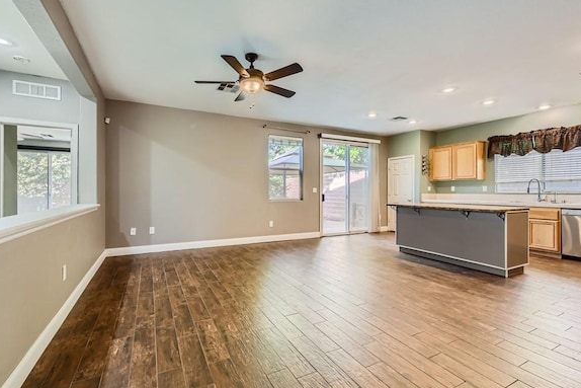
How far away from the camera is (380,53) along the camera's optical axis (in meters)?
3.05

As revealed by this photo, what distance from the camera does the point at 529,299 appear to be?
9.61 feet

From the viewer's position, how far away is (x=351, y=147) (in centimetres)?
722

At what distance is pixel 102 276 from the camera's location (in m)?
3.46

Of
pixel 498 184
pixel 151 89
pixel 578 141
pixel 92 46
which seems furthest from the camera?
pixel 498 184

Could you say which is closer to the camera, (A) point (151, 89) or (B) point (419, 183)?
(A) point (151, 89)

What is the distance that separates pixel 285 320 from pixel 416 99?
4038mm

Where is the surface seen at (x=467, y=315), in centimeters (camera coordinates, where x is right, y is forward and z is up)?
(157, 253, -108)

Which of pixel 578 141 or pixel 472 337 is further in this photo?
pixel 578 141

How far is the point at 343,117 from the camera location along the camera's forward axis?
18.6ft

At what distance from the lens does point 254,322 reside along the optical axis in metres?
2.35

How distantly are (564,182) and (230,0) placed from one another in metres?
6.24

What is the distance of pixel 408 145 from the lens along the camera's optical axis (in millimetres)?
7158

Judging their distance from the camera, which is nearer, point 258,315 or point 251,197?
point 258,315

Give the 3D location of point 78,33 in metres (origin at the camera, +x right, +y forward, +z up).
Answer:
(-2.06, 2.58, 1.55)

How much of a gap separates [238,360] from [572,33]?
4.07 metres

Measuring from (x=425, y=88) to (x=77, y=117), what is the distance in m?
5.14

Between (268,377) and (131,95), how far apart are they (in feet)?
14.7

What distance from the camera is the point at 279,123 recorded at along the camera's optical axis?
6.07 meters

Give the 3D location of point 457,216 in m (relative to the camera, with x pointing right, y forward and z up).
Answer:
(2.36, 4.04, -0.31)

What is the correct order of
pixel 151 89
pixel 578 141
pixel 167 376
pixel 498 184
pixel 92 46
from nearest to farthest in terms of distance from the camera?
1. pixel 167 376
2. pixel 92 46
3. pixel 151 89
4. pixel 578 141
5. pixel 498 184

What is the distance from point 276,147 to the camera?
20.0 feet

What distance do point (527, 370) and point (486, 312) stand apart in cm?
87
